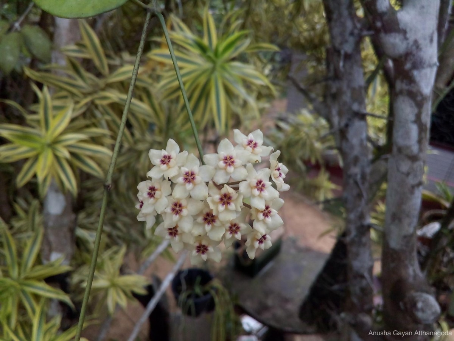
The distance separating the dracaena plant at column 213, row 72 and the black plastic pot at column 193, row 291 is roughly 3 feet.
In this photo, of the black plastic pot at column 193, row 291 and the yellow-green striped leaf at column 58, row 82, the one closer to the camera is the yellow-green striped leaf.
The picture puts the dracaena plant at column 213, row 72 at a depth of 4 feet.
